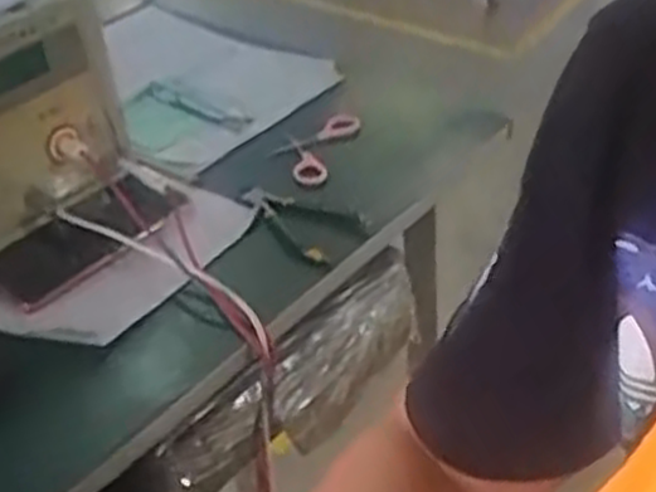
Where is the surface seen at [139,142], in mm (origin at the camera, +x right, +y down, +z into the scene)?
(-178, -97, 898)

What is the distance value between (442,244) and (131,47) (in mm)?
400

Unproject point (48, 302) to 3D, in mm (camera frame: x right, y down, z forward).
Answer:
(-211, 43, 715)

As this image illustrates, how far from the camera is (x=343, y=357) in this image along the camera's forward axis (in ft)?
2.772

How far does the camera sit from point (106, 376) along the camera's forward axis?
0.659 m

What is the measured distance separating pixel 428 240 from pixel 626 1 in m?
0.630

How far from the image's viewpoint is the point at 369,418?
2.824 feet

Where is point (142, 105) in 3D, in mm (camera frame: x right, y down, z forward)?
(-189, -144, 975)

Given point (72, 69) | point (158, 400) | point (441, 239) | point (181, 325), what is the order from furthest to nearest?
point (441, 239), point (72, 69), point (181, 325), point (158, 400)

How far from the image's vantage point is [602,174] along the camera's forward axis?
27.4 cm

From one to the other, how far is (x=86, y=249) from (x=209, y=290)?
14.0cm

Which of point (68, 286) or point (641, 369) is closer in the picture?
point (641, 369)

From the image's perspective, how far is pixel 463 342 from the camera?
1.138 feet

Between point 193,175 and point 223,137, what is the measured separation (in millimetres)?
90

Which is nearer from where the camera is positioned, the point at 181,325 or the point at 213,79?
the point at 181,325

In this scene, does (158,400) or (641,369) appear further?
(158,400)

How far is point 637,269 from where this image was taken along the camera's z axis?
10.45 inches

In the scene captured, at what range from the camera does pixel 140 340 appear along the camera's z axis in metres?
0.683

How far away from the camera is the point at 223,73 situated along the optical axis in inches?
39.75

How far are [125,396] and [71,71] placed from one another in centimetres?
30.7

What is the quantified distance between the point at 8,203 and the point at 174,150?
17.6cm

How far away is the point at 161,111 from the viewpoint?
962mm

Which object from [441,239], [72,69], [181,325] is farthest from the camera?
[441,239]
